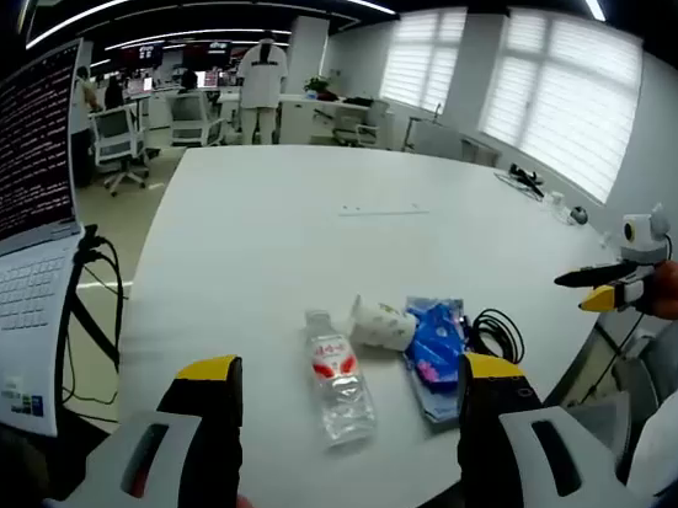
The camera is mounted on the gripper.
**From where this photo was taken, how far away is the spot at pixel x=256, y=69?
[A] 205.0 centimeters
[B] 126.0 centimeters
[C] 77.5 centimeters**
[A]

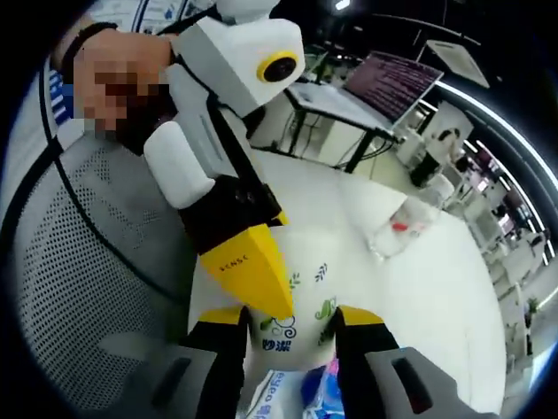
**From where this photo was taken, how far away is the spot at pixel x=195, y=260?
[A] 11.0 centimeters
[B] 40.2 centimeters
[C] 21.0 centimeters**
[C]

